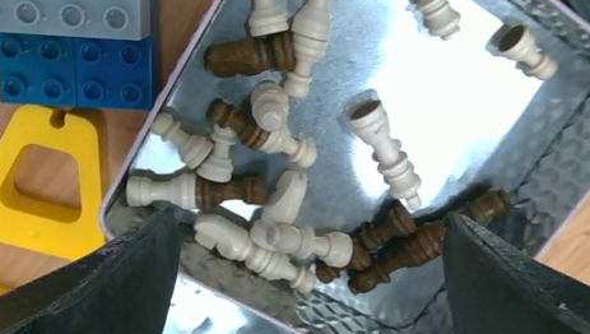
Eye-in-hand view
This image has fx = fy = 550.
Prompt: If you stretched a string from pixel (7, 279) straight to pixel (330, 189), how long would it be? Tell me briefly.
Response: I'd say 17.1 centimeters.

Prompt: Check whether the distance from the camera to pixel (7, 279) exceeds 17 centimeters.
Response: yes

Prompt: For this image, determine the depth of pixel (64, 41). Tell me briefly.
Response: I'd say 22.7 centimeters.

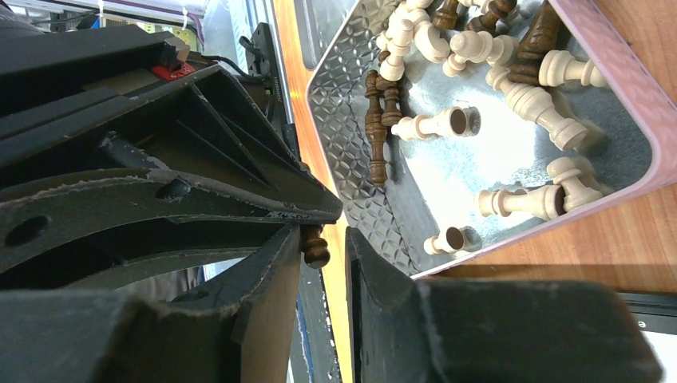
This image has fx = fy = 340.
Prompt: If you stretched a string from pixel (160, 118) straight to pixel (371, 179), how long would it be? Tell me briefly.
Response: I'd say 17.6 centimeters.

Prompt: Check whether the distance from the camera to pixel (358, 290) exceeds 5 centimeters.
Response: yes

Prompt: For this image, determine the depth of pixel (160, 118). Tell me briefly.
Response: I'd say 11.2 centimeters.

